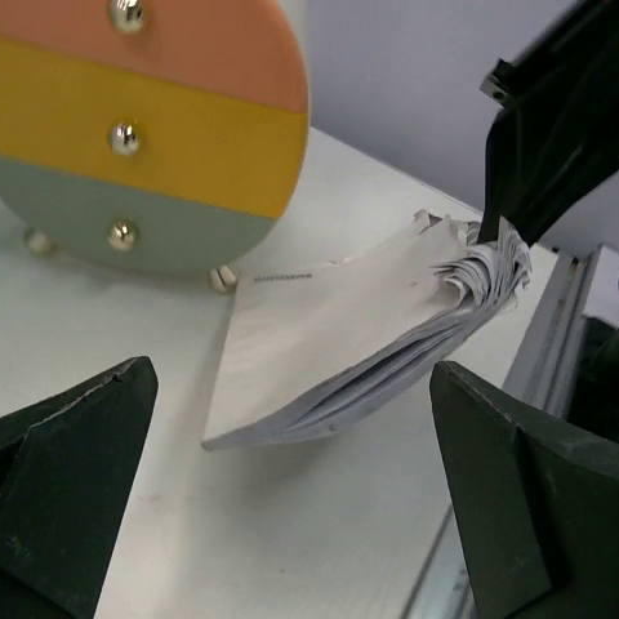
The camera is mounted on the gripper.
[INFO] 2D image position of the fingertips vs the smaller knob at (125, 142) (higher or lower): lower
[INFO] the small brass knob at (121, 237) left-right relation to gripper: left
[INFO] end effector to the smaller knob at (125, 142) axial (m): 0.21
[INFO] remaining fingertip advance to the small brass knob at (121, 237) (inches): 8
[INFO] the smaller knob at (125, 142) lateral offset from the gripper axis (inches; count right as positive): -5
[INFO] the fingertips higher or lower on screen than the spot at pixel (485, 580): higher
